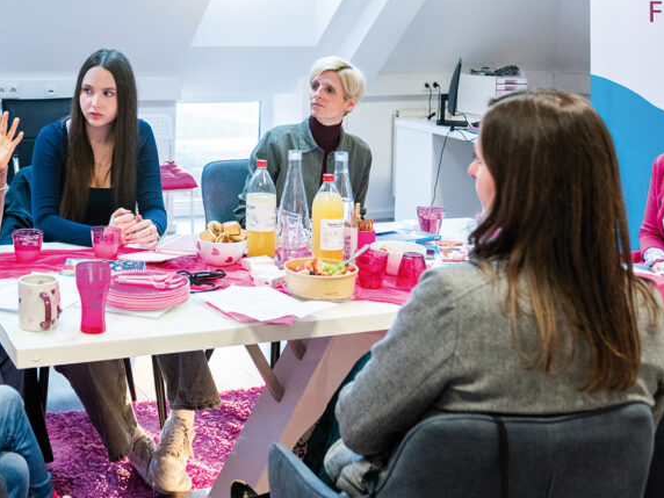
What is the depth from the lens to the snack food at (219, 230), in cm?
256.2
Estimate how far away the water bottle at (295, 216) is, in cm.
260.9
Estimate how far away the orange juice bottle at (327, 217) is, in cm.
235.0
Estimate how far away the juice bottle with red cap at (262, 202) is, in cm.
253.1
